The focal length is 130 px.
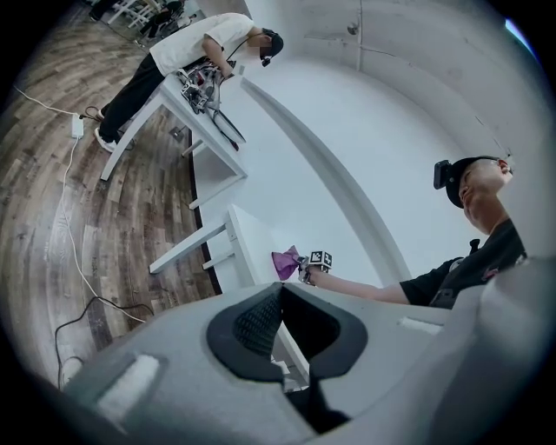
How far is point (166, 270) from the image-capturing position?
2.322ft

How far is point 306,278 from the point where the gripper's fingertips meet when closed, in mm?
489

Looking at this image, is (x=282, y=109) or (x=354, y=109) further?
(x=282, y=109)

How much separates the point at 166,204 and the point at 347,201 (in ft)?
5.083

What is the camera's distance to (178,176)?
1268mm

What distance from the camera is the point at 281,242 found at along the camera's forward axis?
39.96 inches

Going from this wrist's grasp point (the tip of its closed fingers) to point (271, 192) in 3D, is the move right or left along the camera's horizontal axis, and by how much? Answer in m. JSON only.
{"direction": "left", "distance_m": 0.075}

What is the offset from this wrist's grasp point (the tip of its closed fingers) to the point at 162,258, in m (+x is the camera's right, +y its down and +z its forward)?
(-0.654, 0.171, 0.464)

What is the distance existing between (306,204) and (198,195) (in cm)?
120.1

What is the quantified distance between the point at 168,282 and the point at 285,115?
1951 millimetres

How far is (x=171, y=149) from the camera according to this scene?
127.7cm

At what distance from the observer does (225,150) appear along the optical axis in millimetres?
873

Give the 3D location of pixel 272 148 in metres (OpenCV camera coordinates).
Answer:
(-0.071, -0.734, 1.277)

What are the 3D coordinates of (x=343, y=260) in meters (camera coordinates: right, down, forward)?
(0.467, 0.305, 0.875)

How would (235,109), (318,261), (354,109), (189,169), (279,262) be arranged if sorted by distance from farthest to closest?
(235,109), (189,169), (354,109), (279,262), (318,261)

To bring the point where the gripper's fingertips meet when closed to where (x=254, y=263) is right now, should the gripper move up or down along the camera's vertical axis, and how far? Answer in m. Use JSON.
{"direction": "down", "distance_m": 0.102}

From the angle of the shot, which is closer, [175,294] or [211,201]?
[175,294]

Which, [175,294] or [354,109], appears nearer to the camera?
[175,294]

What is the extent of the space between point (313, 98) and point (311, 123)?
507 mm

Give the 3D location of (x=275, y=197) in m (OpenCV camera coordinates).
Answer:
(-0.028, -0.179, 1.123)

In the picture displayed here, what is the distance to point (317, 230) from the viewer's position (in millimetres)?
976

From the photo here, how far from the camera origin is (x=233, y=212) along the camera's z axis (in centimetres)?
50.0

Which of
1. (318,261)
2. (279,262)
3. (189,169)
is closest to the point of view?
(318,261)

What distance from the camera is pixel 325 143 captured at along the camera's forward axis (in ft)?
3.204

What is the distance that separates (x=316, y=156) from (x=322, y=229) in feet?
2.223

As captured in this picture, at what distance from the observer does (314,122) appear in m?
1.065

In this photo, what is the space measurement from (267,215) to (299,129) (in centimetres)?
98.2
